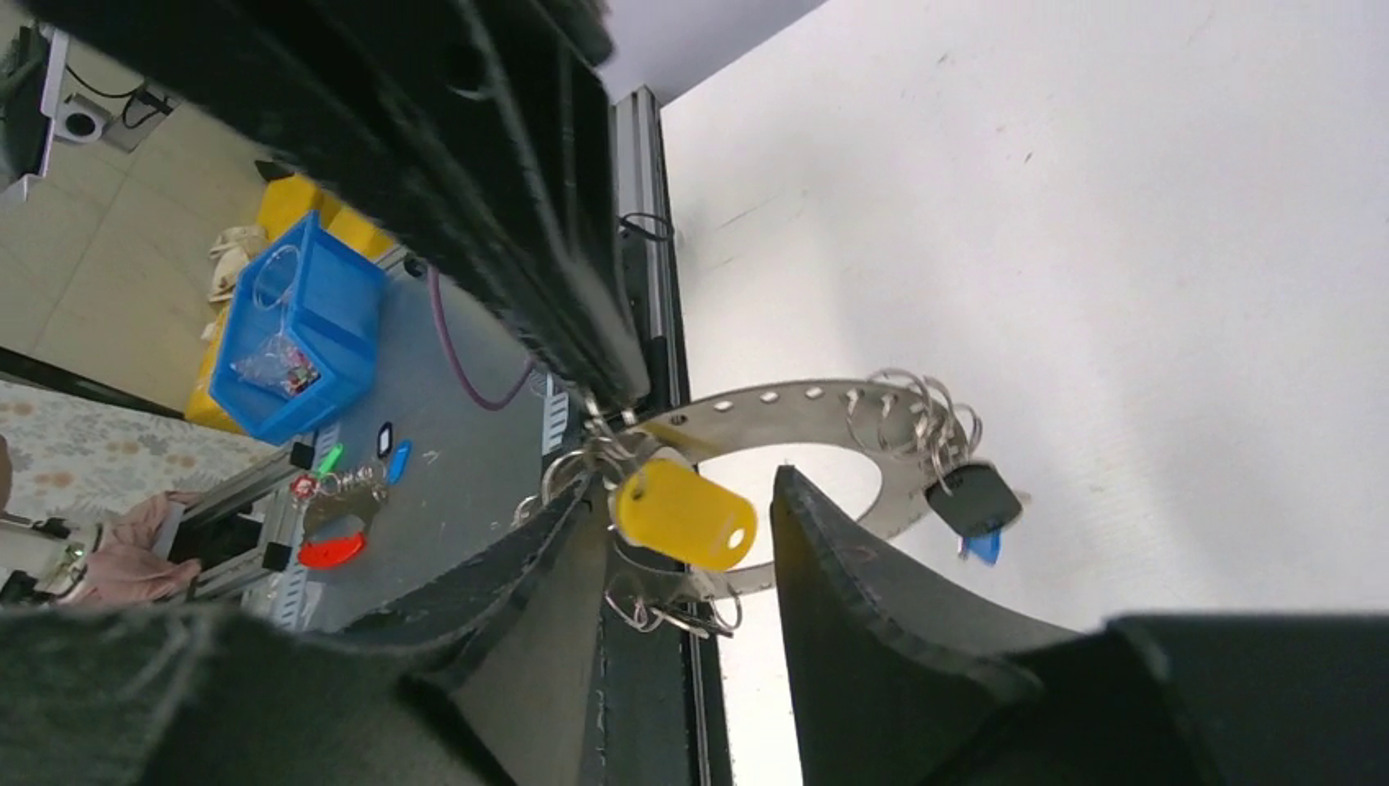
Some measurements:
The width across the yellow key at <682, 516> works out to 0.8 inches.
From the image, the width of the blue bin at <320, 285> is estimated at 9.7 inches.
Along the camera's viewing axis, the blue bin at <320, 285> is 32.3 inches out.
